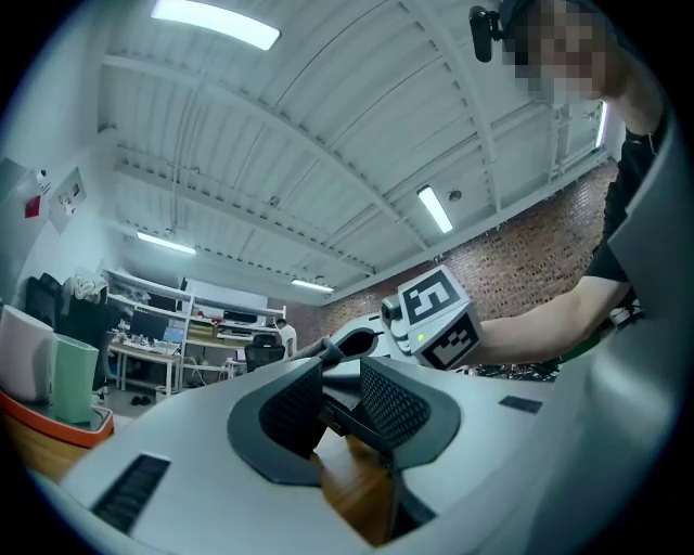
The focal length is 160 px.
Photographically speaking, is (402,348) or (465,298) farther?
(402,348)

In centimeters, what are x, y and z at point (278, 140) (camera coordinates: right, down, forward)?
(-78.6, -158.7, 150.3)

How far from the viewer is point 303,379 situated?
3.38 inches

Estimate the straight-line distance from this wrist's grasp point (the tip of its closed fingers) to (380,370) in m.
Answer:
0.027

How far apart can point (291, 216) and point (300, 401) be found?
2.944 m

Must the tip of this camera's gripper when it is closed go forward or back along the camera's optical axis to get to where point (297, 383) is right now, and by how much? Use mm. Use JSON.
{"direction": "back", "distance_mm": 31}

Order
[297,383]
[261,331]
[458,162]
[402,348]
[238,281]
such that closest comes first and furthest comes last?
1. [297,383]
2. [402,348]
3. [458,162]
4. [261,331]
5. [238,281]

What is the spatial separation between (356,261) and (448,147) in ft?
10.145

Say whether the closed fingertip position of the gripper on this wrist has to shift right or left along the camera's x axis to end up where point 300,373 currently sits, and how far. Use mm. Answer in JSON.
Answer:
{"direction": "left", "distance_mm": 34}

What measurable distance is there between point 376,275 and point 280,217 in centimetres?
295.0

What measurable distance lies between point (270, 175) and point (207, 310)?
306.5 centimetres

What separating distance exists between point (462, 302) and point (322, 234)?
3236 millimetres

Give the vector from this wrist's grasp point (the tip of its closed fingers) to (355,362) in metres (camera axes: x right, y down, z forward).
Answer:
(0.002, 0.042, 0.059)

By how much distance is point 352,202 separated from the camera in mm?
2526

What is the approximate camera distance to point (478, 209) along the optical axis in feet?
8.750

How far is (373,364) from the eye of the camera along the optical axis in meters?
0.095

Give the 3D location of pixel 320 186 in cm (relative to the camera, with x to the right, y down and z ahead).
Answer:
(-36.9, -130.8, 220.5)

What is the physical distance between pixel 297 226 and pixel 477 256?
3.663m

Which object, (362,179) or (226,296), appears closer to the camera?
(362,179)

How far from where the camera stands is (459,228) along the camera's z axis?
317.2 centimetres

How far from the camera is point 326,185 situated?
7.237 ft

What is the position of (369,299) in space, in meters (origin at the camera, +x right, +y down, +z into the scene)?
(0.664, 0.664, 4.582)

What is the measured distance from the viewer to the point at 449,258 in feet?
10.770

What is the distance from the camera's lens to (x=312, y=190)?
2.237 metres

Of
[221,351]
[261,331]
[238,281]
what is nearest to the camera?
[221,351]

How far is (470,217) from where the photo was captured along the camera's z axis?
2.867m

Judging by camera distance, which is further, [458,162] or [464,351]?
[458,162]
